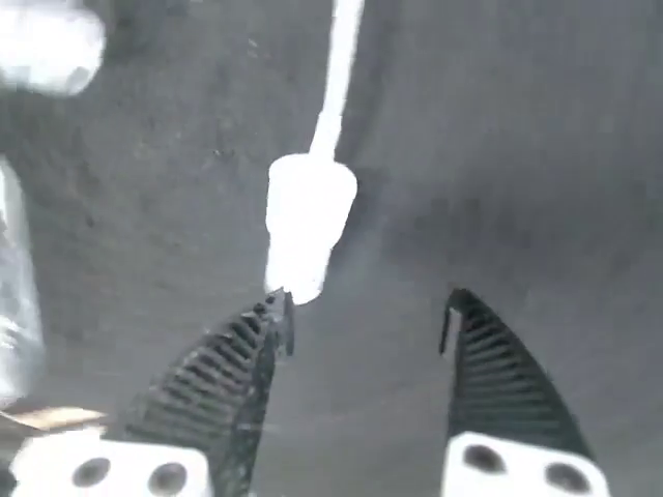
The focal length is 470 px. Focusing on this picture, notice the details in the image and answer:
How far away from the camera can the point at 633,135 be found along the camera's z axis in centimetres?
12.0

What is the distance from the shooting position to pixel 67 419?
0.753 feet

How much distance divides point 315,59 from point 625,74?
0.076 metres

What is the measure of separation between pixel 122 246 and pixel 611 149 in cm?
15.5

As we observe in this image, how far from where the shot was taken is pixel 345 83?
123 mm

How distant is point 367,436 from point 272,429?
4.3 centimetres

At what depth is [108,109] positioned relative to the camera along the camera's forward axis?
136 millimetres

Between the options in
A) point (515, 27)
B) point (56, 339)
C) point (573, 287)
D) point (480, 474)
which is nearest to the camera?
point (480, 474)

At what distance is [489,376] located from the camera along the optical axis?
0.318 feet

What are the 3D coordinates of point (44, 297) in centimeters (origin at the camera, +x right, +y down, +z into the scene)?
(-11.7, 1.9, 18.5)

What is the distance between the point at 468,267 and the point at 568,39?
6.9 cm

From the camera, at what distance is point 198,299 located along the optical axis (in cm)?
17.4

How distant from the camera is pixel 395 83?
0.397 feet

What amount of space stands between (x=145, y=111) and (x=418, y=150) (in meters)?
0.079

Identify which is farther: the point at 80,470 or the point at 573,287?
the point at 573,287

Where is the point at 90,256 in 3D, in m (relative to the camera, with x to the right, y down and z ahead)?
(-0.090, 0.003, 0.169)

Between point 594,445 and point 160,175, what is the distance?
0.638 ft

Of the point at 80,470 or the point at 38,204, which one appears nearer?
the point at 80,470

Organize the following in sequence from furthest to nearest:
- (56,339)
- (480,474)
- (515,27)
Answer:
(56,339)
(515,27)
(480,474)

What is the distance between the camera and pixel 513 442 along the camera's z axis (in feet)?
0.266

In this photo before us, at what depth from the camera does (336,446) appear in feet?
0.705

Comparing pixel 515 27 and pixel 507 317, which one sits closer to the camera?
pixel 515 27

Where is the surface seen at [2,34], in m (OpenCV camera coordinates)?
(-0.081, -0.052, 0.111)
